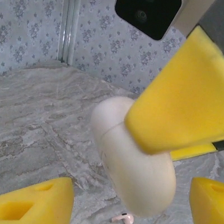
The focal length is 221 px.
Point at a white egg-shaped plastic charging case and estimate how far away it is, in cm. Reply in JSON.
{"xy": [139, 168], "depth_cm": 7.0}
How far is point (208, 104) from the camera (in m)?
0.064
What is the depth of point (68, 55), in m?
0.832
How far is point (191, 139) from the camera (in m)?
0.066
